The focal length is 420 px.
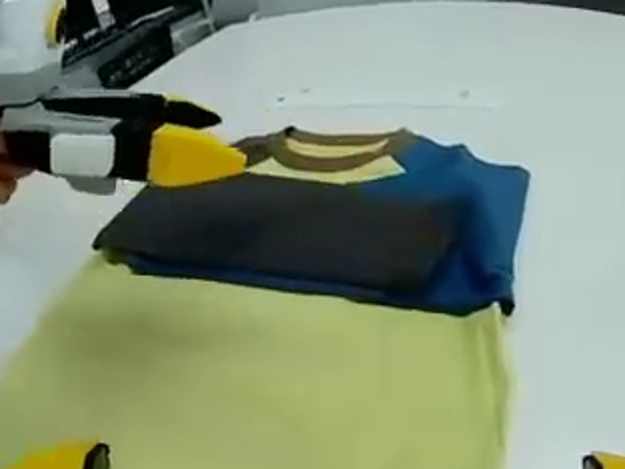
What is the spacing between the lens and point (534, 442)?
15.8 centimetres

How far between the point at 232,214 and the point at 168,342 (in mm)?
122

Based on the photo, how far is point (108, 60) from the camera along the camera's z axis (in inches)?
76.26

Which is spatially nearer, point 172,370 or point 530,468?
point 530,468

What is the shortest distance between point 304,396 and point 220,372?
55mm

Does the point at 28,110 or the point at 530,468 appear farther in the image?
the point at 28,110

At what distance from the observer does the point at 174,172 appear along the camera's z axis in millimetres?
196

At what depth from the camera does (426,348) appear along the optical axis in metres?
0.21

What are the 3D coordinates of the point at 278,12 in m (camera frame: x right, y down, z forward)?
(-0.105, -0.644, 1.099)

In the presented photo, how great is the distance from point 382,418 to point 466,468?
1.91 inches

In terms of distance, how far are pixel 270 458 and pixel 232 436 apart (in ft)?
0.08

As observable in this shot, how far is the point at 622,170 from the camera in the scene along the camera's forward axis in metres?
0.28

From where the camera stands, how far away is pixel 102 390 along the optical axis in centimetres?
23.8

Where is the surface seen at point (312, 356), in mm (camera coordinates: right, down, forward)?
(0, 67, 226)

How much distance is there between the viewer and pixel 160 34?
216.5 cm

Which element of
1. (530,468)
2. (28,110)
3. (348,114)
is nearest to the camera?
(530,468)

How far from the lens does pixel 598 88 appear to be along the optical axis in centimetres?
40.4
